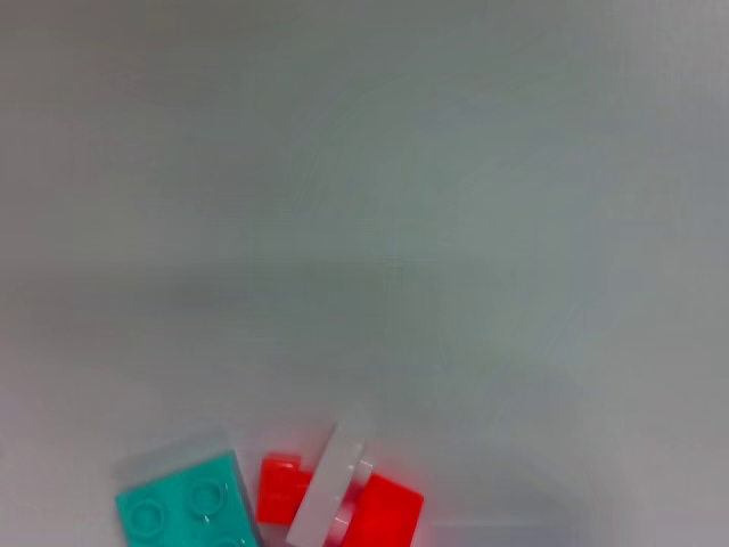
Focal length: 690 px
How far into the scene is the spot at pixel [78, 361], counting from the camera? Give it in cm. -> 19.3
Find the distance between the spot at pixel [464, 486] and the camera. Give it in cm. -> 18.9
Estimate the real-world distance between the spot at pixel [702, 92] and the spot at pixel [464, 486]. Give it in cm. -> 13.2
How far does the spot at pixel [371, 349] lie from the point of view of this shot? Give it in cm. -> 19.4
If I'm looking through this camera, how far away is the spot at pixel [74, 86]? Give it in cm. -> 20.2
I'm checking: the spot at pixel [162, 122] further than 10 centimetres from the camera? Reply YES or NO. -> YES
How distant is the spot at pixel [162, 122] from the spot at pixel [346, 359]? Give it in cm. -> 8.6
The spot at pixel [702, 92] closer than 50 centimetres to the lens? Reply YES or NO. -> YES
